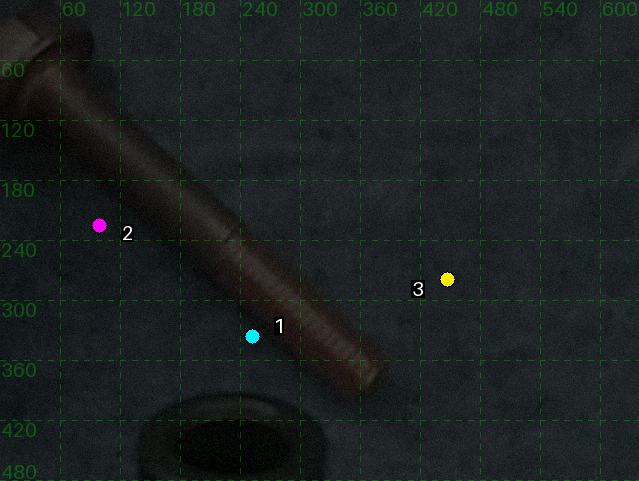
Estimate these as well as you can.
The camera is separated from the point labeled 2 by 17 centimeters.
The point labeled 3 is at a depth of 16 centimeters.
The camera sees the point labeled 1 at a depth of 17 centimeters.
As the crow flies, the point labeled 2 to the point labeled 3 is 5 centimeters.
